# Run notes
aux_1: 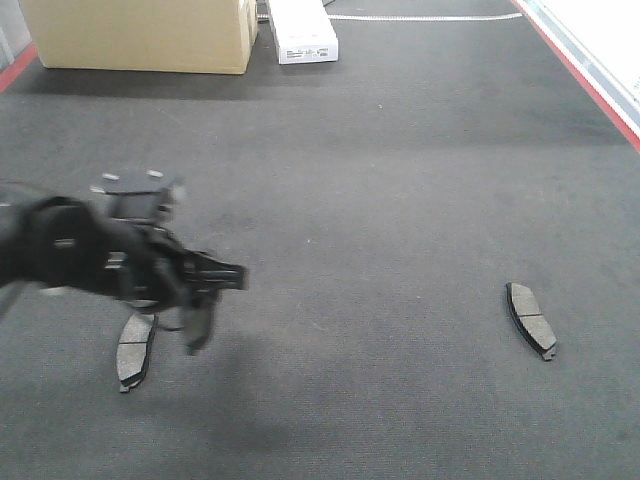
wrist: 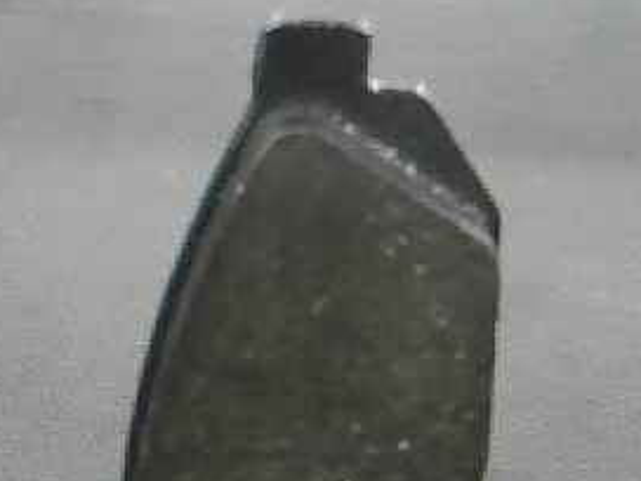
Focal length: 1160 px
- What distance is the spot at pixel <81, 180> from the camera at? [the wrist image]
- 684 mm
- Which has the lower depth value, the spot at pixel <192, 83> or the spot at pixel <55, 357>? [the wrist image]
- the spot at pixel <55, 357>
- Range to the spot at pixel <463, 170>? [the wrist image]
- 117 mm
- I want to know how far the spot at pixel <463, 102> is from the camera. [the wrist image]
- 792 mm
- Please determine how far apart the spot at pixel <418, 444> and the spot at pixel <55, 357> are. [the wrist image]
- 448 mm
